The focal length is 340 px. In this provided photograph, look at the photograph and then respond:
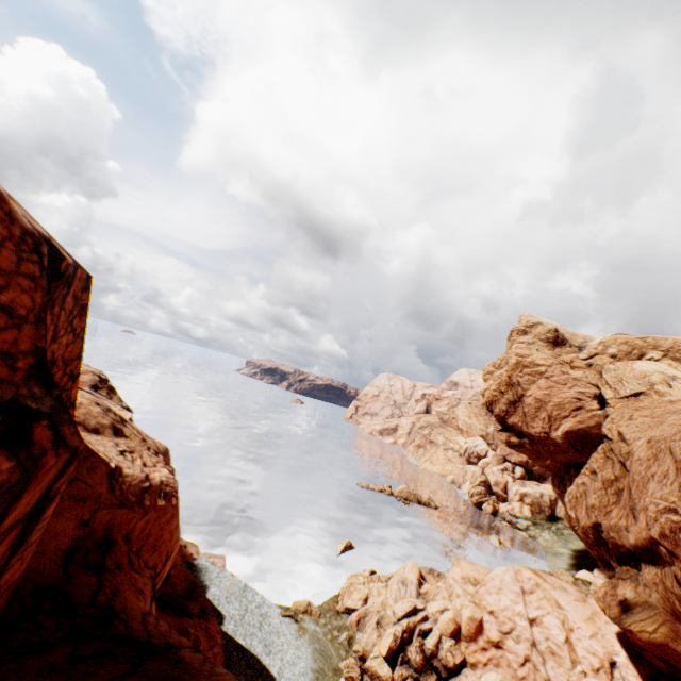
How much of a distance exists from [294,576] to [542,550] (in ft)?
173

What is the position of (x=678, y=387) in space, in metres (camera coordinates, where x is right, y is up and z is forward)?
(44.40, -6.22, 44.75)

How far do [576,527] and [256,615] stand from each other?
83.7ft

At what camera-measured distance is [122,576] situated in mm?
10336

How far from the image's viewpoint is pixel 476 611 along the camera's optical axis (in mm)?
26516

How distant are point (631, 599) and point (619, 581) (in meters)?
1.26

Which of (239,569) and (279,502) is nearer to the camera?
(239,569)

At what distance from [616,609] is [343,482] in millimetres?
55190

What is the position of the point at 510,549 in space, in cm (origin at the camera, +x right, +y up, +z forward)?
(2975, -3665, 5969)

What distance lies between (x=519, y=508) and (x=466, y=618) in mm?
61613

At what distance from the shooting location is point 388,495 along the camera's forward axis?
70125mm

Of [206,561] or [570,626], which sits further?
[206,561]

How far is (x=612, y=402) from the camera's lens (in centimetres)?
4612

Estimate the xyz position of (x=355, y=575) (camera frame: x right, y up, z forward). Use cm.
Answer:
(162, -2463, 3575)

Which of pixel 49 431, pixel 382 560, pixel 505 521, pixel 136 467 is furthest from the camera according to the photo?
pixel 505 521

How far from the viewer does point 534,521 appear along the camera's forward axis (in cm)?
7362

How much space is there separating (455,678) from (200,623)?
18.8 metres

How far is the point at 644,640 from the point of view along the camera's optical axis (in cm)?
1781

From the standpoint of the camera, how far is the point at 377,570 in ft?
135

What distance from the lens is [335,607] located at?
32.3 metres

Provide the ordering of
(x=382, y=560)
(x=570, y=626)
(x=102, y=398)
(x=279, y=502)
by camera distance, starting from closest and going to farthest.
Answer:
(x=570, y=626) → (x=102, y=398) → (x=382, y=560) → (x=279, y=502)

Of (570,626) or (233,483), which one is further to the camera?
(233,483)

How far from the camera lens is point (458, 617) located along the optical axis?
1054 inches
